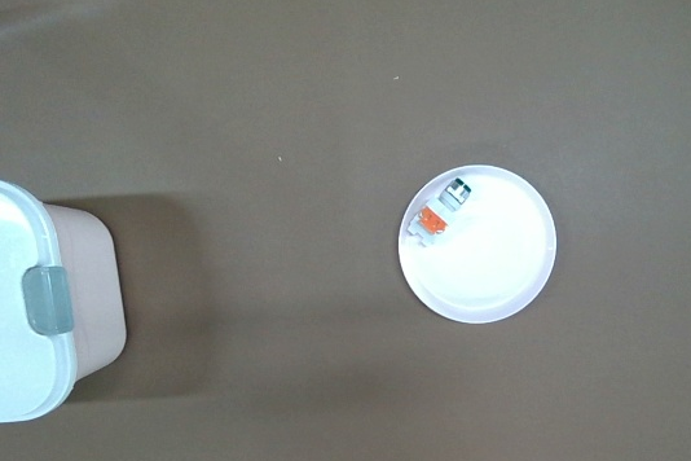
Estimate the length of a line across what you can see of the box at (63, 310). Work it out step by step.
Physical size ≈ 20.5 cm
Edge pixels: (63, 207), (63, 402)
Size in pixels = 402 - 207 = 195 px
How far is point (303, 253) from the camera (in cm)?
61.5
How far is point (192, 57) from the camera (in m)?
0.589
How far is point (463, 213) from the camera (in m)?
0.598
